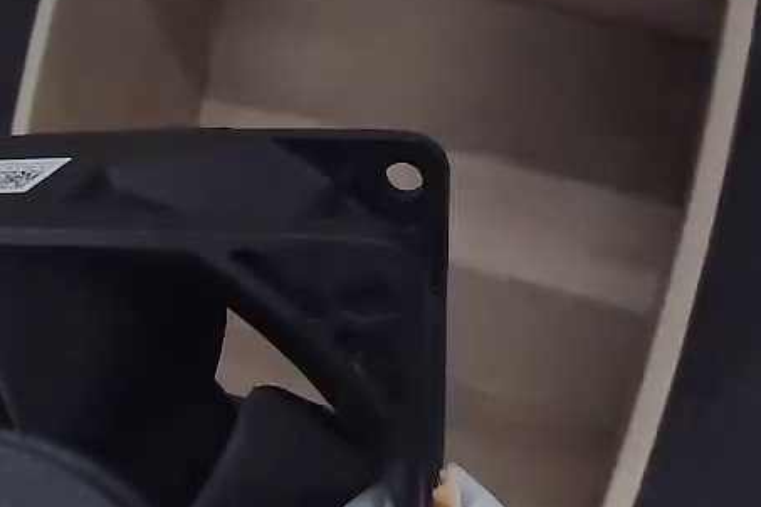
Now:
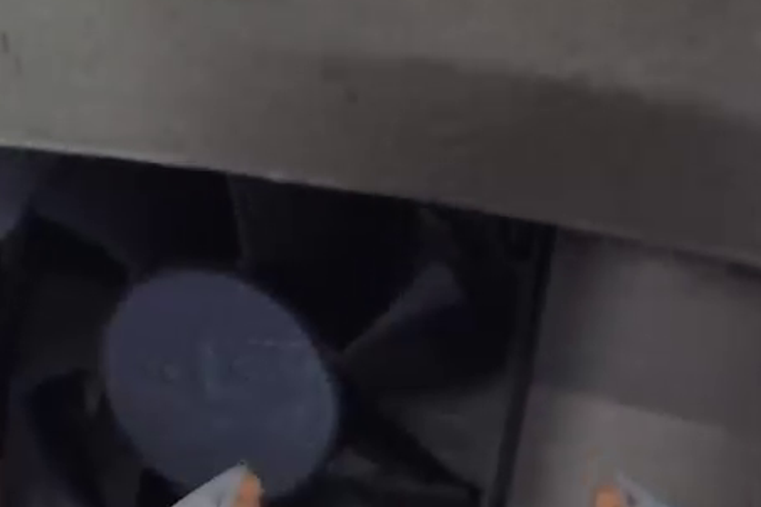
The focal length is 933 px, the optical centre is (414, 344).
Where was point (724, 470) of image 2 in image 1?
[639, 230]
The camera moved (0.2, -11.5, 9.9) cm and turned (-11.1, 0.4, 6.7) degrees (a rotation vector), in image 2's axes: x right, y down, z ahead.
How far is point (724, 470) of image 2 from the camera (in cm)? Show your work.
In image 1: (639, 230)
Lens distortion: too large to triangulate
Depth ≈ 15.7 cm
